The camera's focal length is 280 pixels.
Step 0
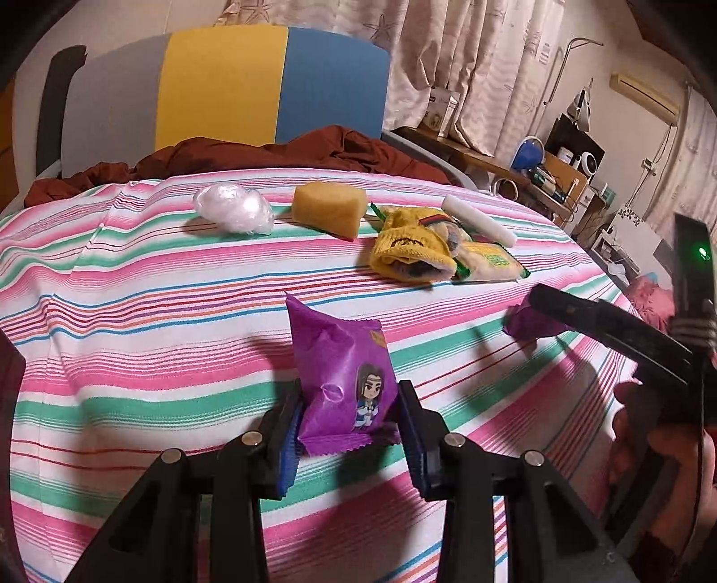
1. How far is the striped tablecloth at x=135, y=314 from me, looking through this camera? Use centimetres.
It's 12.6 centimetres away.
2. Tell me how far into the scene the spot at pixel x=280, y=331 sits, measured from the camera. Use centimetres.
It's roughly 14.7 centimetres from the lens.
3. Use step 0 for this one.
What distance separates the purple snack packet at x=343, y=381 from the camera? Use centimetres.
About 9.8 centimetres.
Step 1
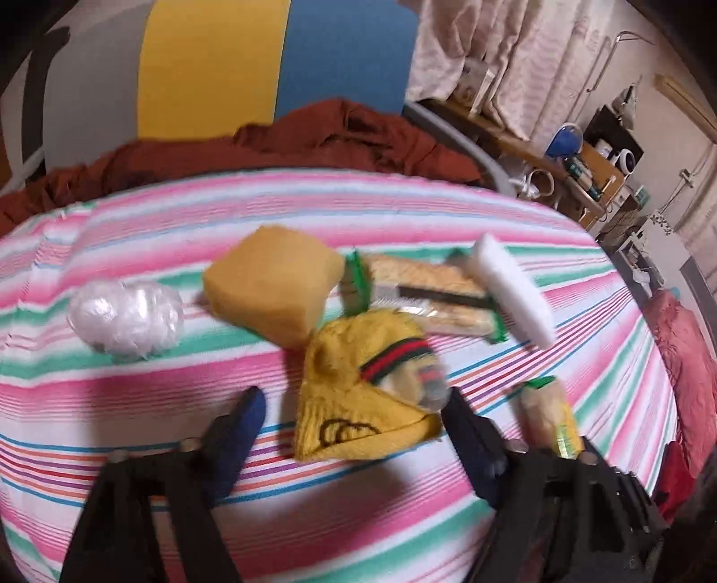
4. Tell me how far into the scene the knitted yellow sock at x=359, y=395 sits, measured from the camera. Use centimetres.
Somewhere near 10.3 centimetres.
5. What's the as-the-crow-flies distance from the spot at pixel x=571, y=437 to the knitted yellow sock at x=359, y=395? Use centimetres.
Close to 15.1 centimetres.
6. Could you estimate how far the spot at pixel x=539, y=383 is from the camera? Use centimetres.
It's roughly 15.1 centimetres from the lens.
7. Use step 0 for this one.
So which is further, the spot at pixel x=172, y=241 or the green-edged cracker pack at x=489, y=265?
The green-edged cracker pack at x=489, y=265, it's more distant.
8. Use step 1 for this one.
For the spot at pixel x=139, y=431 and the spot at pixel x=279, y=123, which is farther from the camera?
Probably the spot at pixel x=279, y=123.
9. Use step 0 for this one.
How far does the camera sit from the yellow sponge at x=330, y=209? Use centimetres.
21.5 centimetres or so.
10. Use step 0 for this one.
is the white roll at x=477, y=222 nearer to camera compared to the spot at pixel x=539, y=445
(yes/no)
no
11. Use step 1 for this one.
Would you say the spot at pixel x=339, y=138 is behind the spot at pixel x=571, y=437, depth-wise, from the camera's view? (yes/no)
yes
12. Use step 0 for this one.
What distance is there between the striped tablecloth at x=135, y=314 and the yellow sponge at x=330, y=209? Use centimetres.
I'd say 16.6 centimetres.
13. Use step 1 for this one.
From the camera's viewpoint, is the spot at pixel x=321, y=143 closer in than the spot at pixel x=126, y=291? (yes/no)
no
